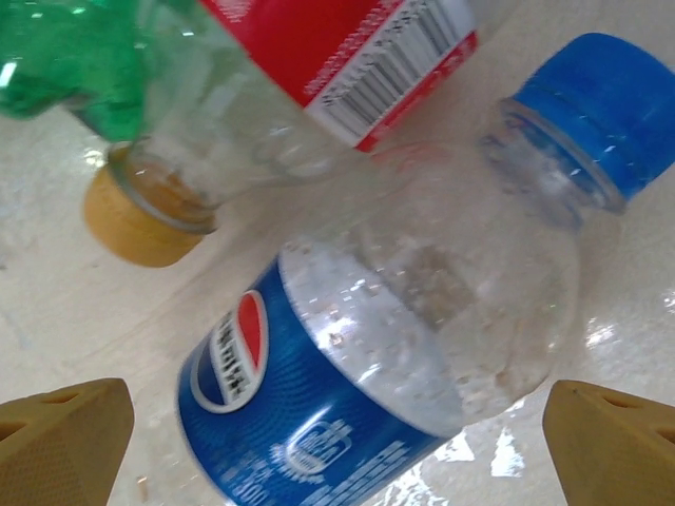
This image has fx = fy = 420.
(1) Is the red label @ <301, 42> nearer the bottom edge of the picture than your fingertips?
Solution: no
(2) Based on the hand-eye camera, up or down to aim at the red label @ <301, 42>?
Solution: up
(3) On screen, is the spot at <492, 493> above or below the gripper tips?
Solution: below
